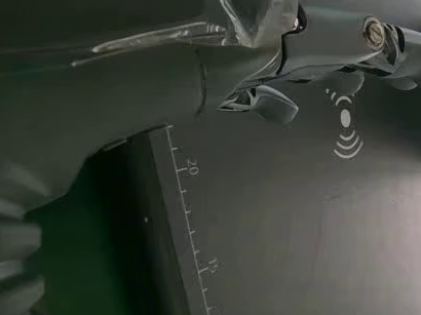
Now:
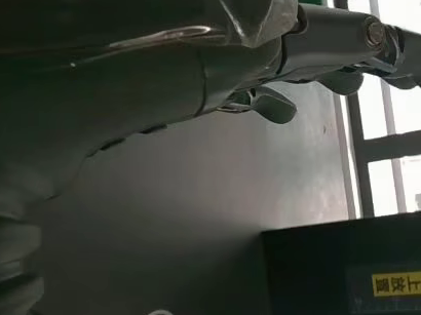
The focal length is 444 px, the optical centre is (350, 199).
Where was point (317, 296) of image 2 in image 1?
out of view
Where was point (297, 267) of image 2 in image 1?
out of view
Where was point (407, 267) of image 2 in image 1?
out of view
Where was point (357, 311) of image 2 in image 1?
out of view
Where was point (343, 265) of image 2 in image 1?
out of view
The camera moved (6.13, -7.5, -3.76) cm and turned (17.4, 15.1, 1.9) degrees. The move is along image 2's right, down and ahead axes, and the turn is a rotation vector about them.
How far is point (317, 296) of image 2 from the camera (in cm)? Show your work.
Same point in image 1: out of view, so can't triangulate
Depth ≈ 47.6 cm
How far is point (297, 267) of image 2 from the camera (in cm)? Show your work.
Same point in image 1: out of view, so can't triangulate
Depth ≈ 48.6 cm
